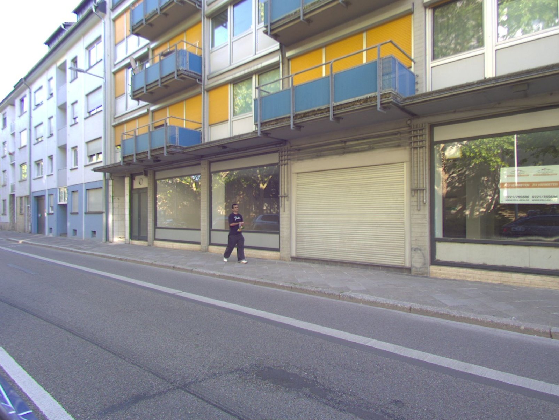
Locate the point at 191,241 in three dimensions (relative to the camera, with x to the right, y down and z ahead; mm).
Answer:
(-3485, 1214, 13782)

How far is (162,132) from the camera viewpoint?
1251 cm

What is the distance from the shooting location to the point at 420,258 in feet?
26.1

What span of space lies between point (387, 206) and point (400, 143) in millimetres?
1482

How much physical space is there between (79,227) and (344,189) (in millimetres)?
18617

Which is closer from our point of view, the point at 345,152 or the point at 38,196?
the point at 345,152

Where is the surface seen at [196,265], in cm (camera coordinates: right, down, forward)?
(-245, 159, 1032)

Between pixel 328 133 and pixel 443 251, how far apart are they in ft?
13.5

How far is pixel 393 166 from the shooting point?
27.8ft

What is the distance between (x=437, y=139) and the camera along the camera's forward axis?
7.81m

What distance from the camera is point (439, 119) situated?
771cm

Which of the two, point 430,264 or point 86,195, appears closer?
point 430,264

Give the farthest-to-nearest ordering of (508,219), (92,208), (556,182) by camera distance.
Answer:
(92,208)
(508,219)
(556,182)

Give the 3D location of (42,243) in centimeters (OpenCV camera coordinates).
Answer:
(-1394, 192, 2025)

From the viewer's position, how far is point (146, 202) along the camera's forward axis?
635 inches

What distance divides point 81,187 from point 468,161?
20665mm

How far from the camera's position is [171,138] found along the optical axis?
40.0ft

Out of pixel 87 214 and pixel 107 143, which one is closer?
pixel 107 143

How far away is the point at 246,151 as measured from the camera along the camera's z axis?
11.5 meters

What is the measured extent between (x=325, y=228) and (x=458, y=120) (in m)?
4.12

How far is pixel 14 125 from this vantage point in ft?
109

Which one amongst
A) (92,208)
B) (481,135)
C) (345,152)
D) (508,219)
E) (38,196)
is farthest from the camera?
(38,196)

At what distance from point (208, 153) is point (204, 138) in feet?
3.05
